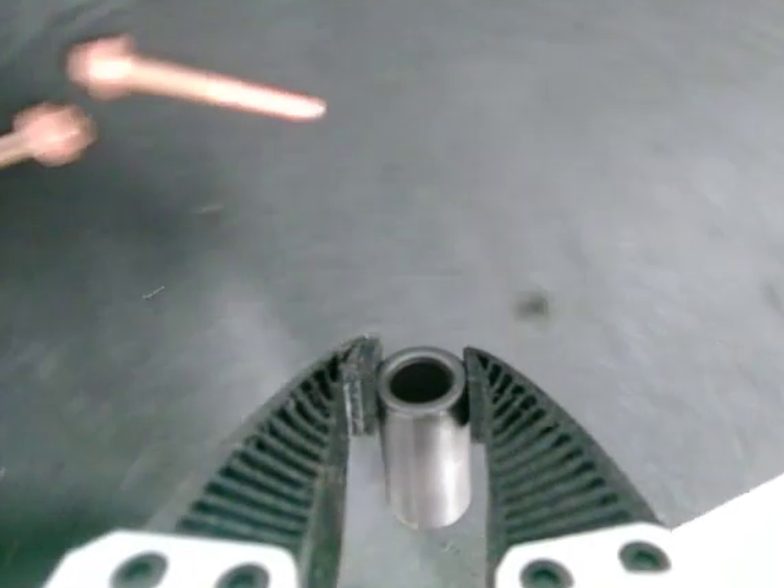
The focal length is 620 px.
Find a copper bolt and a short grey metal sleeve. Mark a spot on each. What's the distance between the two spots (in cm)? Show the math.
Copper bolt: at (51, 134), depth ≈ 22.3 cm
Short grey metal sleeve: at (442, 436), depth ≈ 12.2 cm
Difference across the image ≈ 15.8 cm
Depth difference = 22.3 - 12.2 = 10.1 cm
Distance = √(difference across the image² + depth difference²) = √(15.8² + 10.1²) = 18.8 cm
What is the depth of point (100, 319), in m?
0.246
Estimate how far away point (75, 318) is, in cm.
24.5
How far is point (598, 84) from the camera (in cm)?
24.8
